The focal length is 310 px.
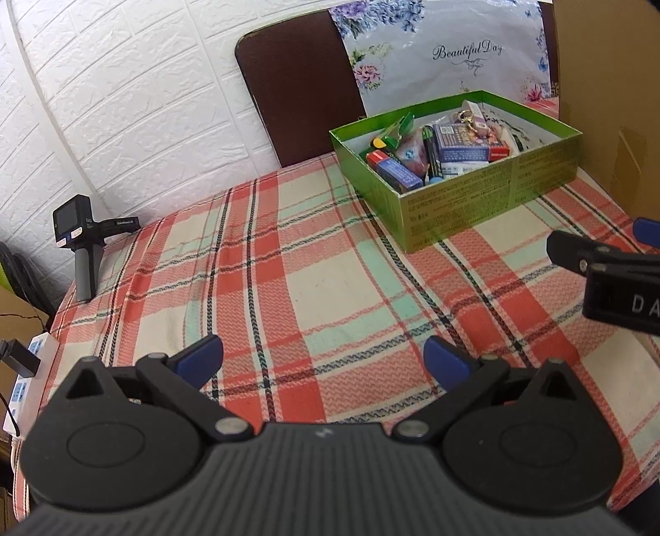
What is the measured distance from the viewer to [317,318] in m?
0.266

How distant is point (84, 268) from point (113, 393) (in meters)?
0.484

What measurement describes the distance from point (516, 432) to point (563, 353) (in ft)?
0.602

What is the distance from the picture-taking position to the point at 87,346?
13.04 inches

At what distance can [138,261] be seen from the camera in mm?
428

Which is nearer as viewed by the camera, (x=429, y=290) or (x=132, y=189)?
(x=429, y=290)

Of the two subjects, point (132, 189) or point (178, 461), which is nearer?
point (178, 461)

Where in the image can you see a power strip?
(25, 384)

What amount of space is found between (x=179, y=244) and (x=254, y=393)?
0.283 metres

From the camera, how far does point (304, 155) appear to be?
0.518 meters

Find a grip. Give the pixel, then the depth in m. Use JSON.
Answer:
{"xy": [81, 243], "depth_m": 0.407}

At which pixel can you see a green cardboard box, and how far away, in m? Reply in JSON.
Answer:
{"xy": [487, 198], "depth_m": 0.267}

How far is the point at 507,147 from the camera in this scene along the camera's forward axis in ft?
0.935

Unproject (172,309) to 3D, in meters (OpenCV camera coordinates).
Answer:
(-0.173, 0.051, 0.325)

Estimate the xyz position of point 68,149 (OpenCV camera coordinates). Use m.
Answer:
(-0.482, -0.223, 0.405)

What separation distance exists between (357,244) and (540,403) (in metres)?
0.263

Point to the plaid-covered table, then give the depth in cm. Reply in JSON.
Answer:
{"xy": [314, 280], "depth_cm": 29.9}

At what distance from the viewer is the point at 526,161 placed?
0.815ft

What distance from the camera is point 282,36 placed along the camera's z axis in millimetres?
379

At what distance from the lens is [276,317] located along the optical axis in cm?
28.1

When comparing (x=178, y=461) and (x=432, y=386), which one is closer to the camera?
(x=178, y=461)
